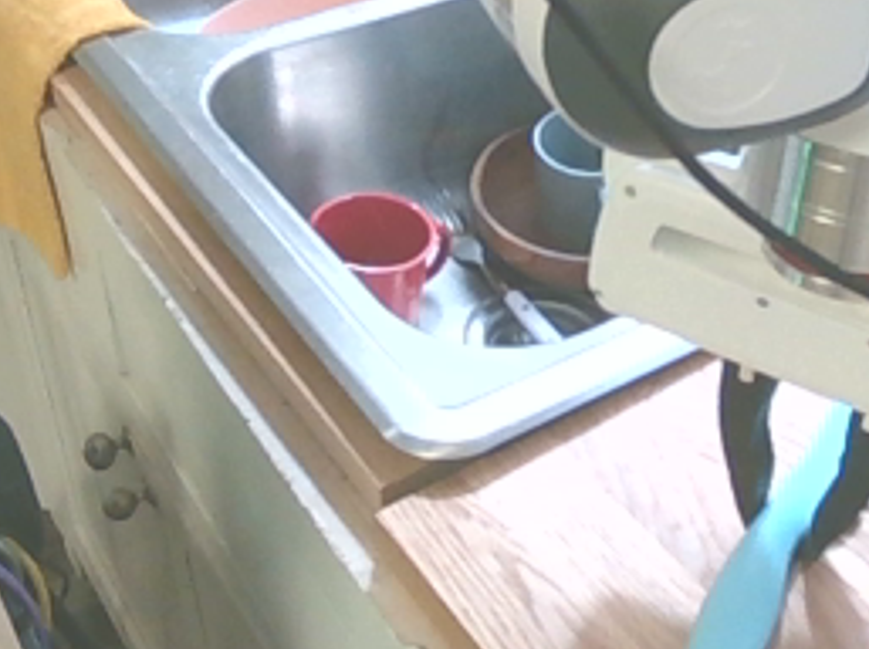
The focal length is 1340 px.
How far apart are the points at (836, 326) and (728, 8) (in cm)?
17.7
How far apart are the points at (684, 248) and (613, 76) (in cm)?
16.6
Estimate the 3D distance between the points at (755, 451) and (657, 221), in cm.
11.2
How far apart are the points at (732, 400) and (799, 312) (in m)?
0.065
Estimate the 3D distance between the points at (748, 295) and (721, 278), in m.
0.012
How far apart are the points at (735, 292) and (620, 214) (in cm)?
5.5
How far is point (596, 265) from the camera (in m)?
0.557
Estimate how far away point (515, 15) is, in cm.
40.2
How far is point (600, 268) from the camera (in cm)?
55.6
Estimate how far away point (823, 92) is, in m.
0.389
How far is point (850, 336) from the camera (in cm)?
49.8
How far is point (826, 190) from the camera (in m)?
0.445
